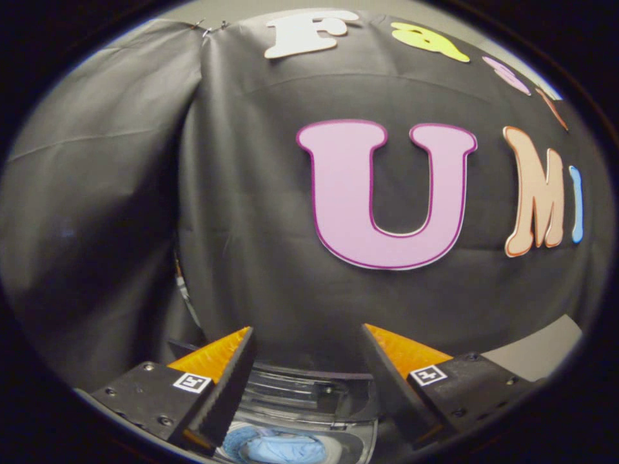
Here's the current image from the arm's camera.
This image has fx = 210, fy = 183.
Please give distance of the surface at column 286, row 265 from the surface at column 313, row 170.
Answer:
The real-world distance between the surface at column 286, row 265 and the surface at column 313, row 170 is approximately 18.4 centimetres.
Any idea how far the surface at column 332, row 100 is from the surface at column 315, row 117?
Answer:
The distance separating the surface at column 332, row 100 and the surface at column 315, row 117 is roughly 4.8 centimetres.
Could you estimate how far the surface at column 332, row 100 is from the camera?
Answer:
In this image, the depth of the surface at column 332, row 100 is roughly 28.5 centimetres.
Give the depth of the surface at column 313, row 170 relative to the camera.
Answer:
Measured from the camera, the surface at column 313, row 170 is 31.3 centimetres away.
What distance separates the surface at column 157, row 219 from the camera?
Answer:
From the lens, the surface at column 157, row 219 is about 36.4 centimetres away.
